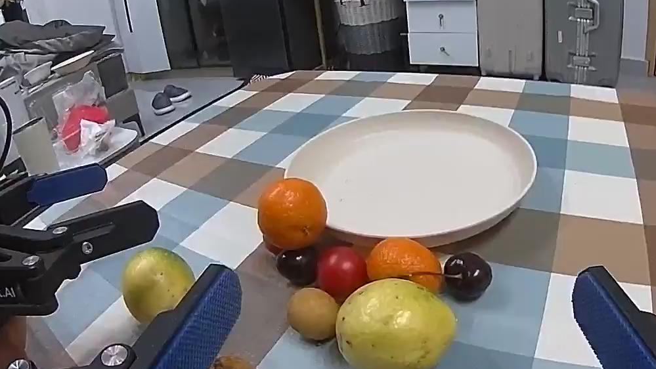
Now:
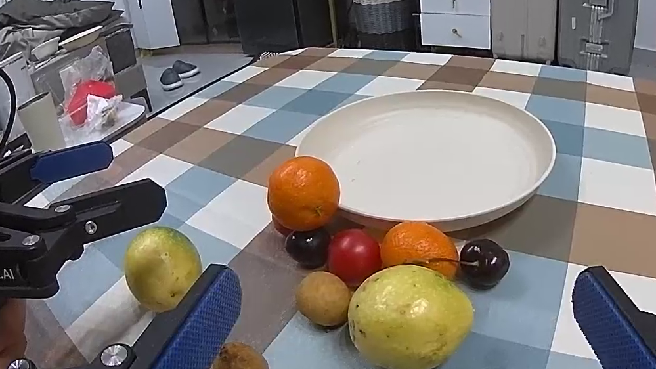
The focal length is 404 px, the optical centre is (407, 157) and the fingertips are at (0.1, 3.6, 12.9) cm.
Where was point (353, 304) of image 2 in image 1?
[340, 317]
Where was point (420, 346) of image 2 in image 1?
[405, 354]
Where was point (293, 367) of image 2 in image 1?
out of view
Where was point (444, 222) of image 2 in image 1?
[427, 238]
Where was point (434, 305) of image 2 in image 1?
[416, 315]
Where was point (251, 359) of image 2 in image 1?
out of view
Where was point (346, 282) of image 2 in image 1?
[334, 296]
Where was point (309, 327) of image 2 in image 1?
[300, 341]
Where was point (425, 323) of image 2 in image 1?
[408, 333]
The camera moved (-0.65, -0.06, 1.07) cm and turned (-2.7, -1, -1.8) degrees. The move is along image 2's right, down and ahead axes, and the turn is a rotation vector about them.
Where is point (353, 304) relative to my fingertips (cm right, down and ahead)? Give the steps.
Same point in image 1: (340, 317)
Lens distortion: too large to triangulate
Depth by eye: about 18.6 cm
Right of the camera: about -2.6 cm
Down from the camera: about 7.2 cm
Offset = (right, down, depth) - fingertips = (-2.6, 7.2, 18.6) - (0.1, 3.6, 12.9) = (-2.7, 3.6, 5.7) cm
Between the fingers? no
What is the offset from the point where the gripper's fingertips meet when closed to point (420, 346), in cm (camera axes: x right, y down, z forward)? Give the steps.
Same point in image 1: (405, 354)
Lens distortion: too large to triangulate
Depth by eye: about 16.9 cm
Right of the camera: about 0.6 cm
Down from the camera: about 8.6 cm
Offset = (right, down, depth) - fingertips = (0.6, 8.6, 16.9) - (0.1, 3.6, 12.9) = (0.5, 5.0, 4.0) cm
Between the fingers? no
